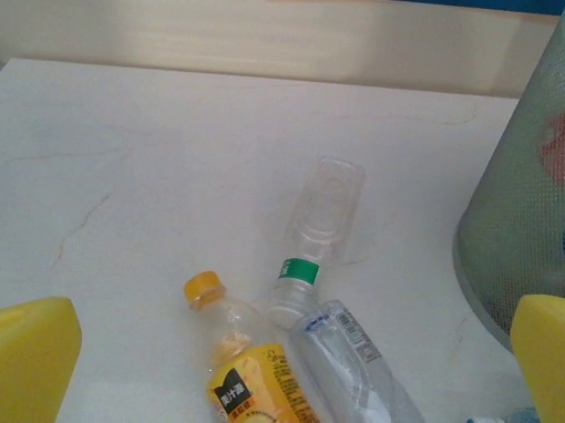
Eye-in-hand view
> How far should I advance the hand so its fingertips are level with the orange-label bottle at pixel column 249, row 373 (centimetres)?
12.9 centimetres
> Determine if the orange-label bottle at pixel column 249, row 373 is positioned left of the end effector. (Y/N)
Y
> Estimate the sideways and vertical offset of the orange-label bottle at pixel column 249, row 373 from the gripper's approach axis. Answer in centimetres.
left 2.8 centimetres, down 18.4 centimetres
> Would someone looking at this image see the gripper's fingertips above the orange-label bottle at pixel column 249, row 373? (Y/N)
Y
